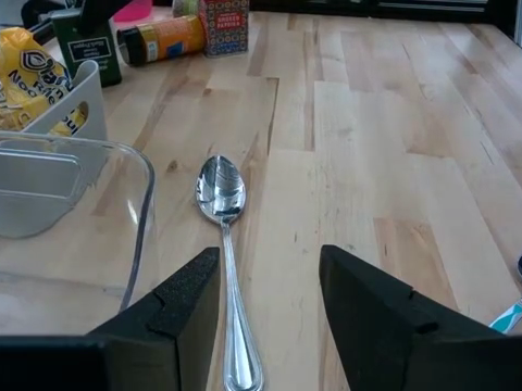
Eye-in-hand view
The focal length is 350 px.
the steel spoon at <223, 206> L-R distance from jaws:
0.022 metres to the left
TCP to the steel spoon at <223, 206> along tool axis:
0.150 metres
